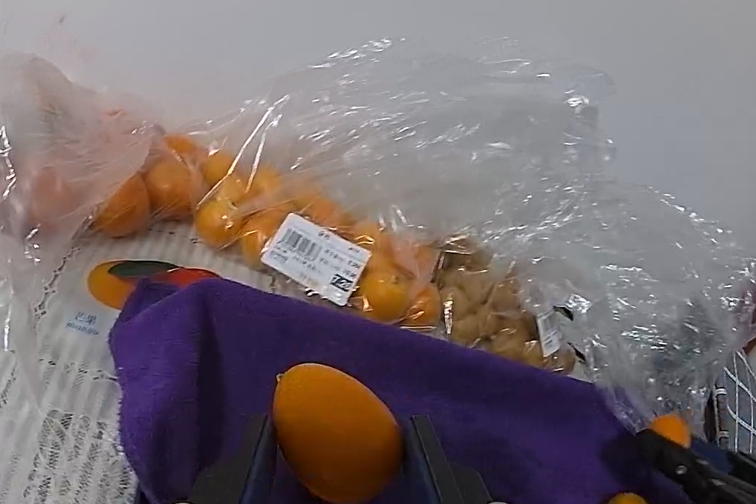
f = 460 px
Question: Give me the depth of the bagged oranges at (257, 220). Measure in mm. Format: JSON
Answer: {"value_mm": 272}

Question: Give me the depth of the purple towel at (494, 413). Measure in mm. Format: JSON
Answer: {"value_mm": 256}

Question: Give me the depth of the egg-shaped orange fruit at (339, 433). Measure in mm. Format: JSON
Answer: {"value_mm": 111}

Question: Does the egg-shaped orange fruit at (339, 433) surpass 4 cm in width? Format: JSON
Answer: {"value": false}

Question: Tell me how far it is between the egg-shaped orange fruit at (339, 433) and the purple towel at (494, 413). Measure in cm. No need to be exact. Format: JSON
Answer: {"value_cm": 17}

